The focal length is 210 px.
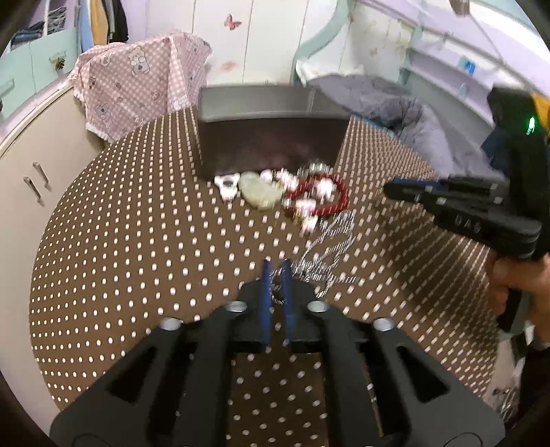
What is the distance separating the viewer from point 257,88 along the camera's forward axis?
22.8 centimetres

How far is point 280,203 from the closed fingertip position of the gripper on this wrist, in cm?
7.4

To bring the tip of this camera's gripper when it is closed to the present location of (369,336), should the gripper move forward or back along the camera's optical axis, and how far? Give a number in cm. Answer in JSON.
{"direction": "back", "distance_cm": 6.9}

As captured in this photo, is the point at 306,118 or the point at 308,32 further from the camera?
the point at 308,32

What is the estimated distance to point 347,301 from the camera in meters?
0.135

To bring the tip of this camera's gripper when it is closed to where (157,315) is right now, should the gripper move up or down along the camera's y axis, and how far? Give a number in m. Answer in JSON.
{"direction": "down", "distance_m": 0.032}

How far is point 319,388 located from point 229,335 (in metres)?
0.085

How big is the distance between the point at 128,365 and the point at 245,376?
0.081m

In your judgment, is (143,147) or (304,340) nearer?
(304,340)

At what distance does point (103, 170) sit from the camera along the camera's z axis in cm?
19.4

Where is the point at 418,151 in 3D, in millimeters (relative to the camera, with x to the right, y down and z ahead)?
(578, -250, 697)

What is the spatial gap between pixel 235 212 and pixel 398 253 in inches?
5.88

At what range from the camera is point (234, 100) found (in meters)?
0.228

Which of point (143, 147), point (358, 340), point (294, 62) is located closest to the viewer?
point (358, 340)

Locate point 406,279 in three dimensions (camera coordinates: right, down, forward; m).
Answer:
(0.110, 0.057, 0.149)

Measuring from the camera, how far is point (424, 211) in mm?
207

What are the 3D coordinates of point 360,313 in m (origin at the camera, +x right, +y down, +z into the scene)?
(0.059, 0.071, 0.130)

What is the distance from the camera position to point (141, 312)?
110 millimetres

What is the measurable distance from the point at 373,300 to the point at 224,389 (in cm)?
12.9

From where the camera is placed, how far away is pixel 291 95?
247mm

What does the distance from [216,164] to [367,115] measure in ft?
3.728

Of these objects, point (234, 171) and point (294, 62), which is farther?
point (294, 62)

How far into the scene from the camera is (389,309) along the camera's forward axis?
0.132 m

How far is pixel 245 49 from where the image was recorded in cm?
119.1

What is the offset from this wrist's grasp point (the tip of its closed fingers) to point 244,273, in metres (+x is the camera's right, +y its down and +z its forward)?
(-0.022, 0.008, 0.012)

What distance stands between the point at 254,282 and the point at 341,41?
1.897 m

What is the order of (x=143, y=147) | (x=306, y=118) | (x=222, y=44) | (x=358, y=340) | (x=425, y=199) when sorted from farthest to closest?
(x=222, y=44), (x=143, y=147), (x=306, y=118), (x=425, y=199), (x=358, y=340)
